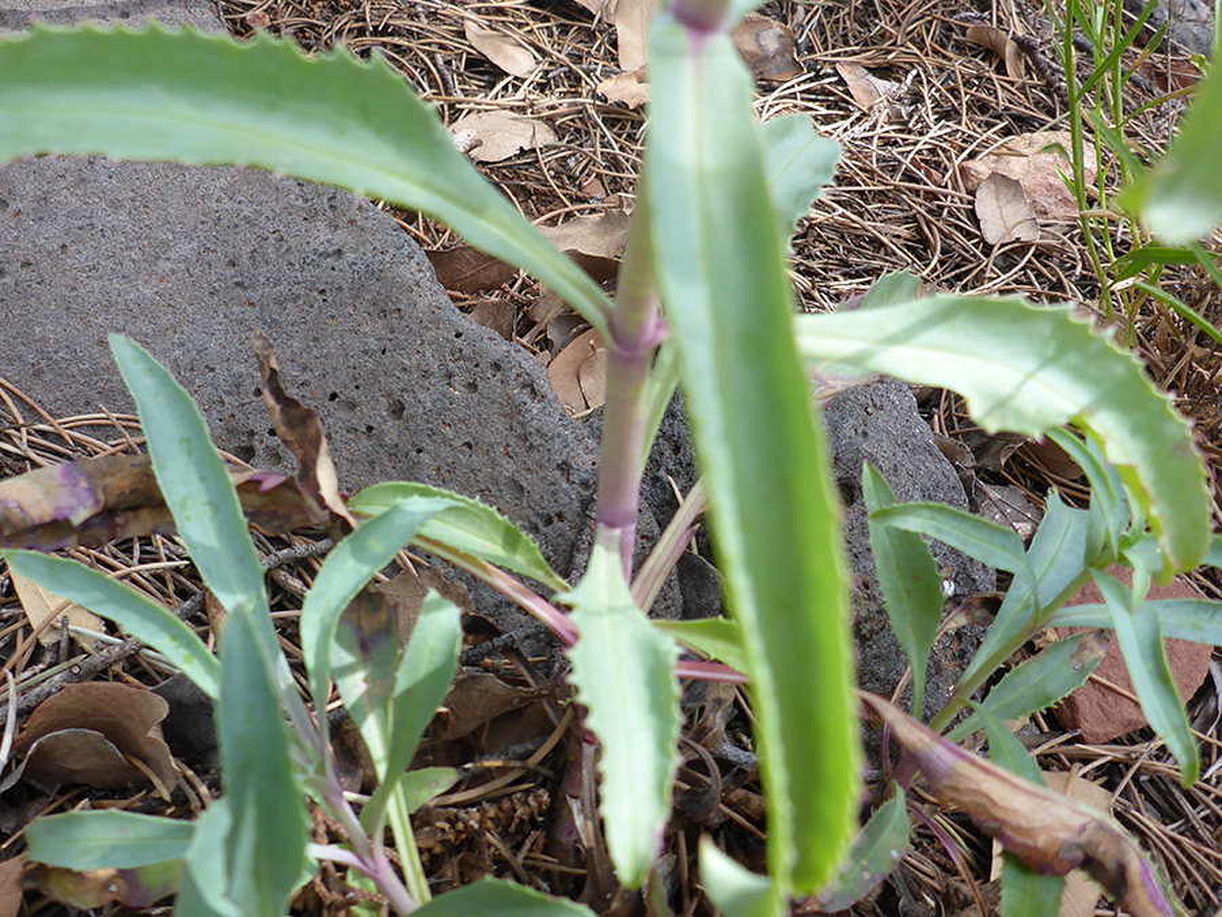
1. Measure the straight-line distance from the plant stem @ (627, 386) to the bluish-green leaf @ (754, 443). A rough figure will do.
8 cm
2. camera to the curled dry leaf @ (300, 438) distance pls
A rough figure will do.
27 cm
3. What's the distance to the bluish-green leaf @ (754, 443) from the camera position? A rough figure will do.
17 cm
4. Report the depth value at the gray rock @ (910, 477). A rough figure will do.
37 cm
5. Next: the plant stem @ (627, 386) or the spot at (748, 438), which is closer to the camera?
the spot at (748, 438)
